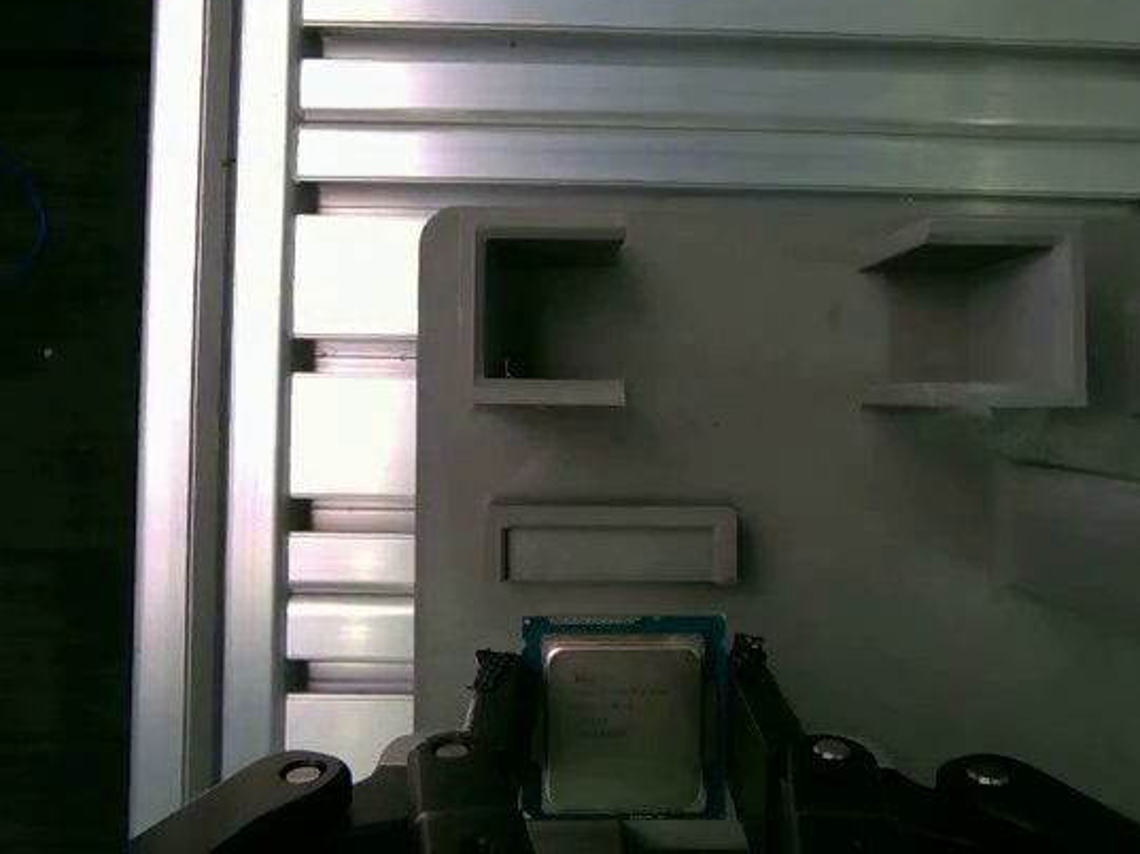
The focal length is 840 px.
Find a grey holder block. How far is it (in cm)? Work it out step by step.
Location: (983, 289)
Edges: (886, 312), (1083, 312)
Apparent span = 1083 − 886 = 197 px
Real span ≈ 4.6 cm
Depth = focal length × real span ÷ apparent span = 840 × 4.6 ÷ 197 = 19.6 cm
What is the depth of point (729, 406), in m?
0.205
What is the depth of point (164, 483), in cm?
20.8
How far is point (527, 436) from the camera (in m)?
0.204
